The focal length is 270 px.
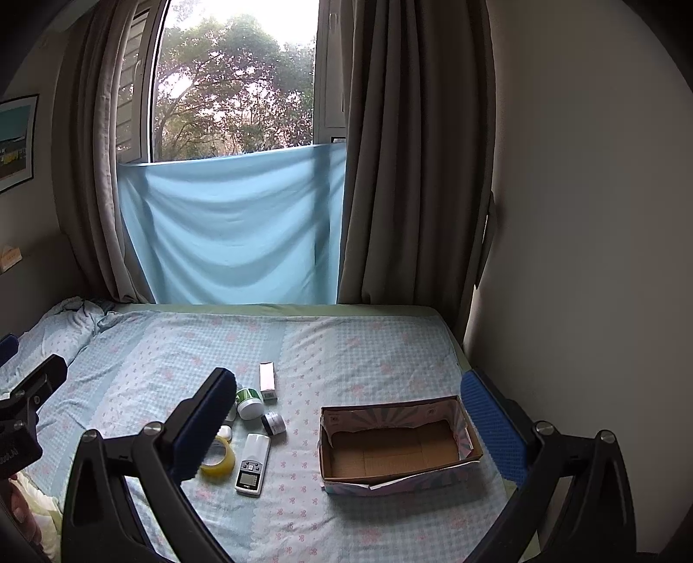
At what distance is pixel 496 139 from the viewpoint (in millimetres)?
733

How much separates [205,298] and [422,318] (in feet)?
3.513

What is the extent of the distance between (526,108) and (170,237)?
1.577 m

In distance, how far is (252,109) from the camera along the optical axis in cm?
88.9

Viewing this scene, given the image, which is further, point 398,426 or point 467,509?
point 398,426

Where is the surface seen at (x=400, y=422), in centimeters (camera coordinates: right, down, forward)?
(12.6, 29.8, 56.3)

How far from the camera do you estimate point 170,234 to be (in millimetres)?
1089

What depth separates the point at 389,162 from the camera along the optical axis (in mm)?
807

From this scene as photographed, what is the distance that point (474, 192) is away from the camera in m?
0.844

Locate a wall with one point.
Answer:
(585, 260)

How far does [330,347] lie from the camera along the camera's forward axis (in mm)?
836

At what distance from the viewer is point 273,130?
0.947 m

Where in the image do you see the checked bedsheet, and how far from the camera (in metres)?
(368, 347), 0.840 metres

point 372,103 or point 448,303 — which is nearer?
point 372,103

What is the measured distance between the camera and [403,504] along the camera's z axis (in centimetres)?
40.7

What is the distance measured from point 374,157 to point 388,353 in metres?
0.645

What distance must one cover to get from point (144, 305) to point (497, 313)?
4.988 ft

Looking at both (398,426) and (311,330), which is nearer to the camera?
(398,426)

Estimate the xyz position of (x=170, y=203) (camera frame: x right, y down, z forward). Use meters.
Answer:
(-0.847, -0.440, 1.014)
